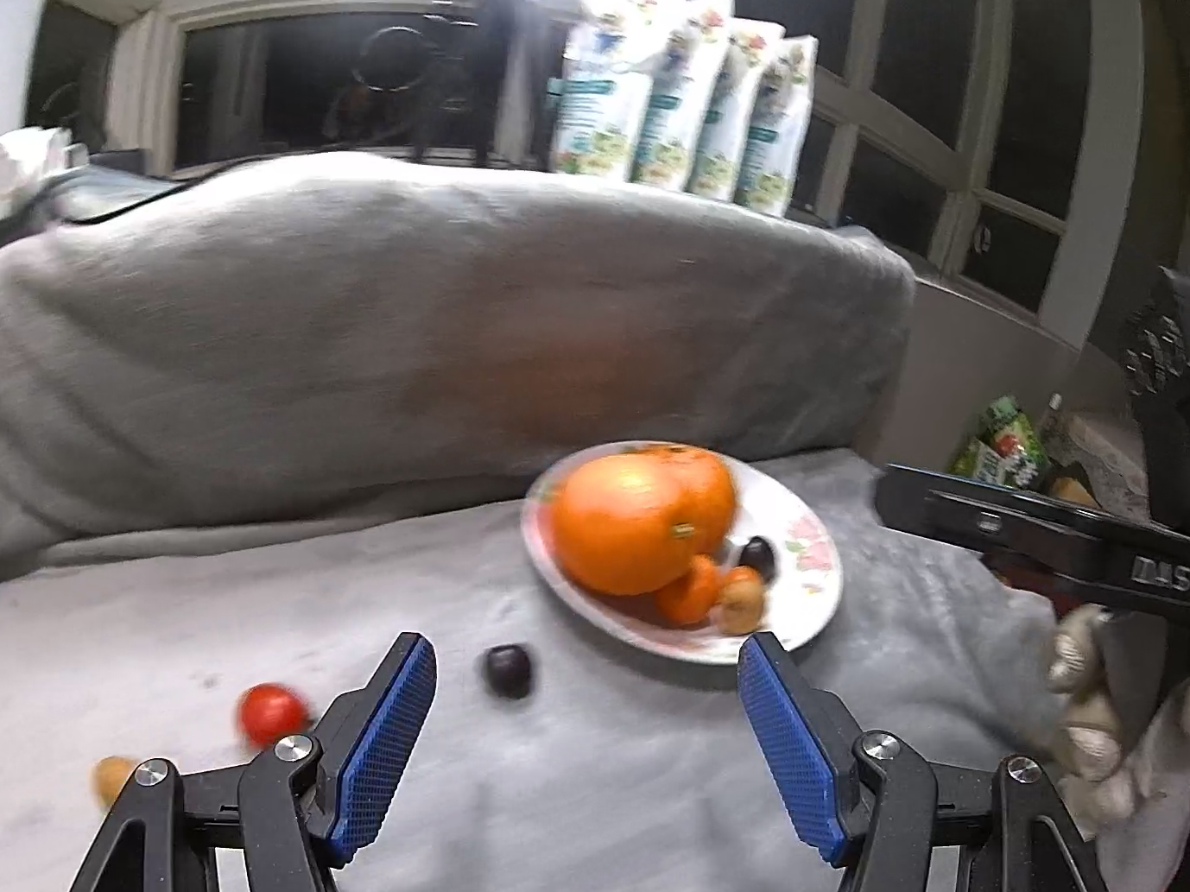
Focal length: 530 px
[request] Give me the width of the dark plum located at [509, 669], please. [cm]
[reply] I'd say 2.3 cm.
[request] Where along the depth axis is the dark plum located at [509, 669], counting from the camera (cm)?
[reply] 21.8 cm, roughly.
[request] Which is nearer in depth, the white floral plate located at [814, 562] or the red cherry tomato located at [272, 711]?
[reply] It's the red cherry tomato.
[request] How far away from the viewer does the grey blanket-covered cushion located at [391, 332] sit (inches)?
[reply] Close to 9.1 in.
